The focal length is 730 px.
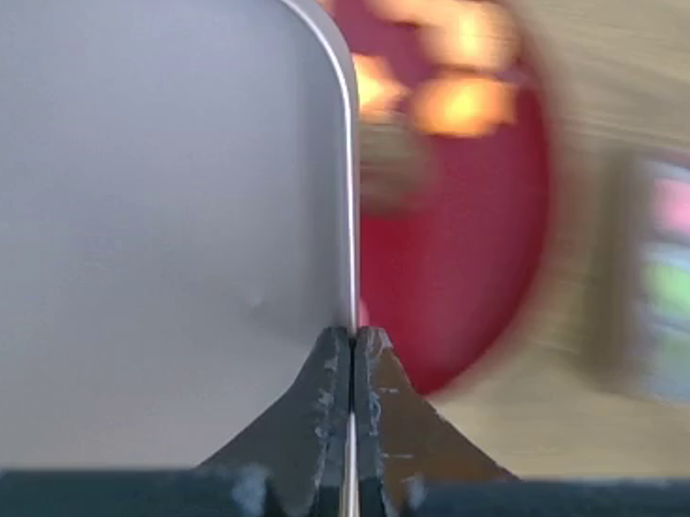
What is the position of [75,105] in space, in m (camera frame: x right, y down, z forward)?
(-0.054, -0.030, 0.147)

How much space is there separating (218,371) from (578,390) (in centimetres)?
43.1

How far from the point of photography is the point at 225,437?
169 mm

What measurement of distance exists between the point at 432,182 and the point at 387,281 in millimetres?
74

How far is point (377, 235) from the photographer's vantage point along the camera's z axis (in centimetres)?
45.9

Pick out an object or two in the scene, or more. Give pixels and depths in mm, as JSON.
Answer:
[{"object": "grey tin", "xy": [630, 270], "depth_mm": 516}]

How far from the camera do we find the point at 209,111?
14.6cm

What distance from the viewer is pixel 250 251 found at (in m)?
0.155

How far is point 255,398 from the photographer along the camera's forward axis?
6.49 inches

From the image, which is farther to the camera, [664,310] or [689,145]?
[689,145]

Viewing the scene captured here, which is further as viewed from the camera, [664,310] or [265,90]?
[664,310]

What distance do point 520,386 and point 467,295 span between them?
8.0 centimetres

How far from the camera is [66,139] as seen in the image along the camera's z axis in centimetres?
14.9

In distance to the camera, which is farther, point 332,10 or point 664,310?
point 664,310

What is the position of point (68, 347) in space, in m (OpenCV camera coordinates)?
(-0.061, 0.020, 0.162)

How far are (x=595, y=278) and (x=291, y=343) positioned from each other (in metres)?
0.432

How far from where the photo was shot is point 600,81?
567mm

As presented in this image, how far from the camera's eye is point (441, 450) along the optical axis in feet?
0.275
